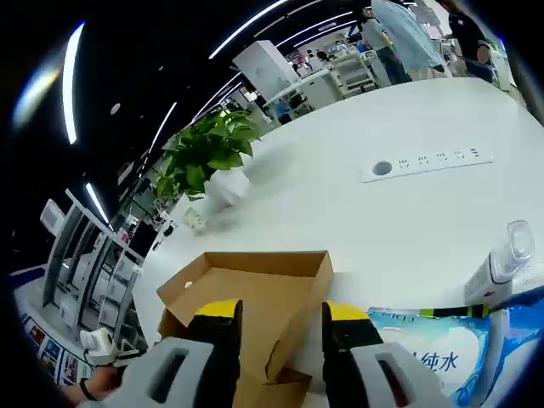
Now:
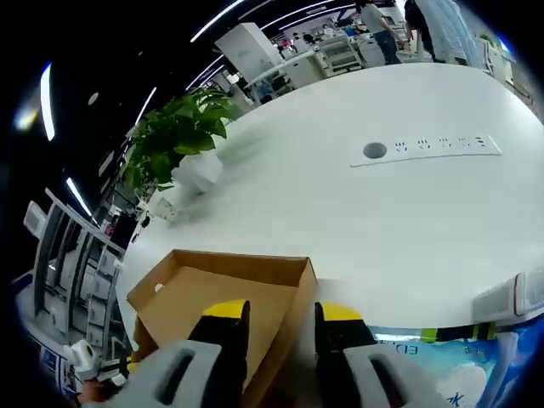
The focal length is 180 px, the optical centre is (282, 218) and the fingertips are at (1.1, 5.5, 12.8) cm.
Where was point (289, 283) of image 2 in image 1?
[307, 274]
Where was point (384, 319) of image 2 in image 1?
[389, 301]
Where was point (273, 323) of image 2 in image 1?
[288, 313]
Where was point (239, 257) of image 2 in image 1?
[266, 254]
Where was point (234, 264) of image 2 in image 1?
[261, 261]
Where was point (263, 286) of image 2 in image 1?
[283, 279]
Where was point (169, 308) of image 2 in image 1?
[198, 302]
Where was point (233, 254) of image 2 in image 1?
[261, 252]
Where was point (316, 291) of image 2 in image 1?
[331, 281]
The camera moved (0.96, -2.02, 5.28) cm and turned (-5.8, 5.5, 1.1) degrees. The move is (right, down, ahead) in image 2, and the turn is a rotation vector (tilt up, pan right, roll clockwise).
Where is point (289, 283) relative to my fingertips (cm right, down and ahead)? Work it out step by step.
In image 1: (307, 274)
Lens distortion: small
With the camera's turn undone = (307, 274) rotated by (5.8, -5.5, -1.1) degrees = (290, 254)
Parallax in y = 254 - 283 = -29 px
Pixels from centre = 254 - 218 = 36 px
Depth = (focal length × move down - pixels from centre × move ahead) / parallax = (180 × (-2.02) - 36 × 5.28) / (-29) = (-363.6 - 190.08) / (-29) = -553.68 / (-29) = 19.1 cm
Right of the camera ≈ 0.8 cm
Down from the camera ≈ 7.2 cm
Offset = (right, down, depth) - fingertips = (0.8, 7.2, 19.1) - (1.1, 5.5, 12.8) = (-0.3, 1.7, 6.3) cm
Between the fingers? no
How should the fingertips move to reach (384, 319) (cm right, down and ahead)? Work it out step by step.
In image 1: (389, 301)
Lens distortion: too large to triangulate
Depth ≈ 13.4 cm
Right of the camera ≈ 10.0 cm
Down from the camera ≈ 9.8 cm
Offset = (right, down, depth) - fingertips = (10.0, 9.8, 13.4) - (1.1, 5.5, 12.8) = (8.9, 4.3, 0.6) cm
Between the fingers? no
